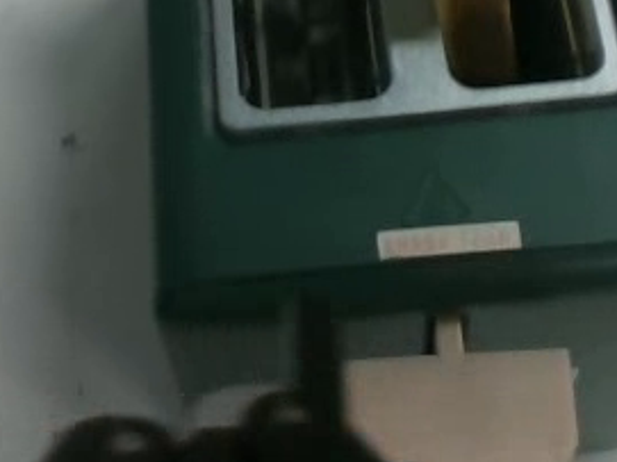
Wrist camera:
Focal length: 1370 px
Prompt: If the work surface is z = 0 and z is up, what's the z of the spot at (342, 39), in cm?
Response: Relative to the work surface, the height of the spot at (342, 39) is 8.2 cm.

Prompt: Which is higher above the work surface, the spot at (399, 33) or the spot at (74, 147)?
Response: The one that's higher is the spot at (399, 33).

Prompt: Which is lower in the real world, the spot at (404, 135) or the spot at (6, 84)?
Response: The one that's lower is the spot at (6, 84).

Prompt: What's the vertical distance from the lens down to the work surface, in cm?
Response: The lens's height over the work surface is 43.4 cm.

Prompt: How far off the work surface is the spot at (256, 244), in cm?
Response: The spot at (256, 244) is 16.4 cm above the work surface.

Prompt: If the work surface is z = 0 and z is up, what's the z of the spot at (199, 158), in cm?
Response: Relative to the work surface, the height of the spot at (199, 158) is 16.3 cm.

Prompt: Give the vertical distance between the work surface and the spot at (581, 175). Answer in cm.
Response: Measured up from the work surface, the spot at (581, 175) is at 16.3 cm.

